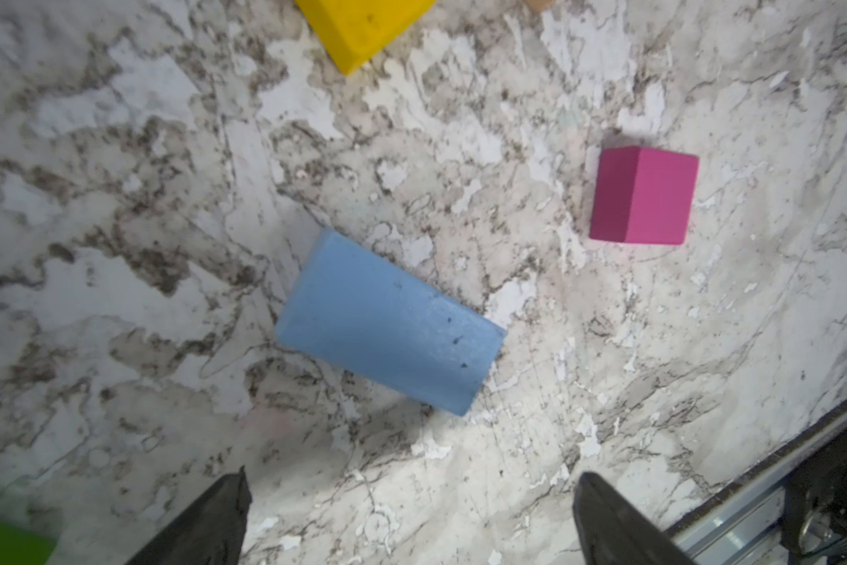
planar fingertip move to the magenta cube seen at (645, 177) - 8.0 cm to the right; 6.4 cm up.
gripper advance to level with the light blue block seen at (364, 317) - 1.8 cm.
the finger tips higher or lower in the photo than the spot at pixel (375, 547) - Higher.
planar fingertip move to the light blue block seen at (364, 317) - 1.0 cm to the left; 3.8 cm up.
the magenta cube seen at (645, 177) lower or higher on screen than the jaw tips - Higher.
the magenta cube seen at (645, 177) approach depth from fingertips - 5.8 cm.
